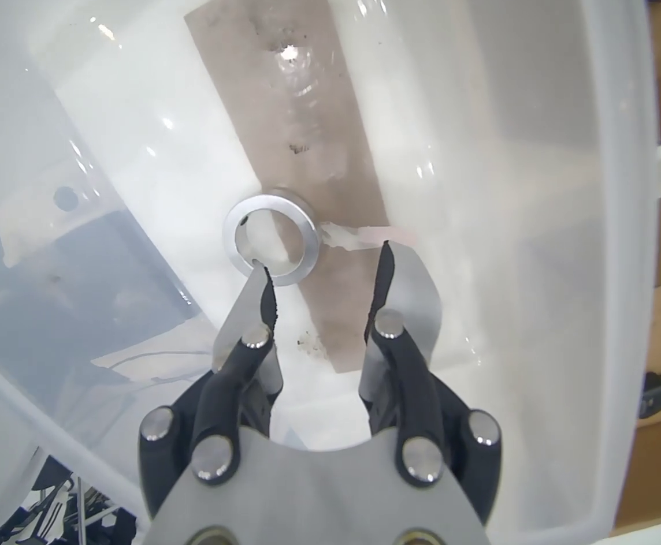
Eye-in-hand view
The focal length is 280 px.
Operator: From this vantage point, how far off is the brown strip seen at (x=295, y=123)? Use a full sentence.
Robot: From the lens, the brown strip seen at (x=295, y=123) is about 4.9 inches away.
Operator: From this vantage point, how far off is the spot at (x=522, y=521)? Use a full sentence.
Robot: From the lens, the spot at (x=522, y=521) is about 4.9 inches away.
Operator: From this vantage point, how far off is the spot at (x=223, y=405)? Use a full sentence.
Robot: From the lens, the spot at (x=223, y=405) is about 2.6 inches away.
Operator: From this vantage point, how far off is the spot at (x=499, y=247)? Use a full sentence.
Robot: From the lens, the spot at (x=499, y=247) is about 5.8 inches away.
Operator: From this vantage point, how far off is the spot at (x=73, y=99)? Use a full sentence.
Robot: From the lens, the spot at (x=73, y=99) is about 4.9 inches away.
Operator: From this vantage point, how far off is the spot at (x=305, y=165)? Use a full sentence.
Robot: From the lens, the spot at (x=305, y=165) is about 5.3 inches away.
